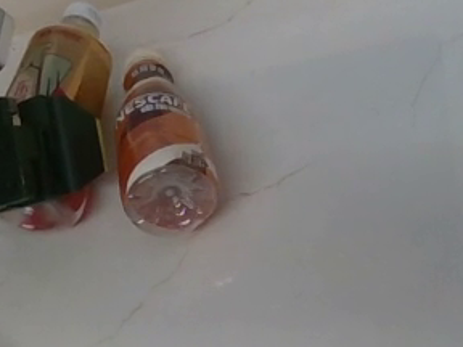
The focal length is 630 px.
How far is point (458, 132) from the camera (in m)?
0.352
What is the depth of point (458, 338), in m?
0.299
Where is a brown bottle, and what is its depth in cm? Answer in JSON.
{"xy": [164, 164], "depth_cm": 35.4}
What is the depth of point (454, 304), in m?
0.308
